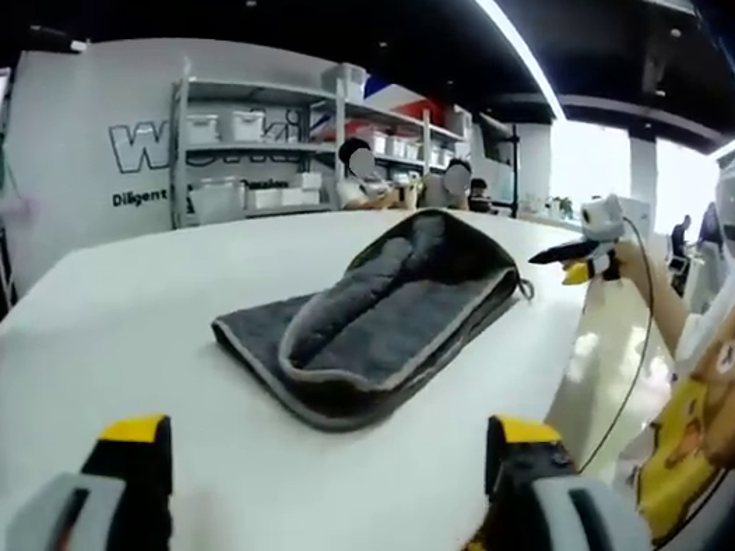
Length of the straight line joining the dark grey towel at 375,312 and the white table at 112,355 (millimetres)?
About 258 mm
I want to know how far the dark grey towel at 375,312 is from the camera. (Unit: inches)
About 9.8 in
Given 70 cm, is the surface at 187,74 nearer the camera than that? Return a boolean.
False
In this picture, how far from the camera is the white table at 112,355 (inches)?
About 7.6 in
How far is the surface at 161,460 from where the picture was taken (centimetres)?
About 6.4 cm
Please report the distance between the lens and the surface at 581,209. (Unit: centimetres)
About 39.8 cm
